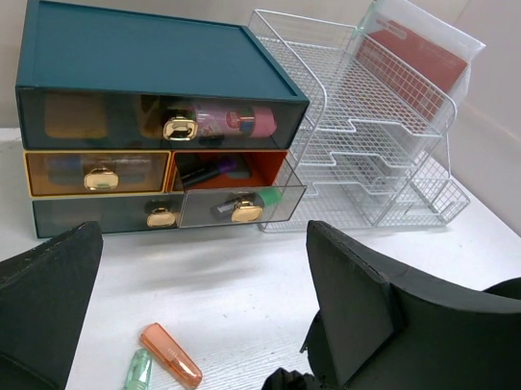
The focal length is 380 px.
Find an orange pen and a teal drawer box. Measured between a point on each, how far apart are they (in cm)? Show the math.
Orange pen: pixel (157, 340), depth ≈ 42.5 cm
Teal drawer box: pixel (111, 79), depth ≈ 39.5 cm
Difference across the image ≈ 29.1 cm
Depth difference = 42.5 − 39.5 = 3.0 cm
Distance = √(difference across the image² + depth difference²) = √(29.1² + 3.0²) = 29.3 cm
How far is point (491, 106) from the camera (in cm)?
80.0
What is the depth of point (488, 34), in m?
0.794
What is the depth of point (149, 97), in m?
0.397
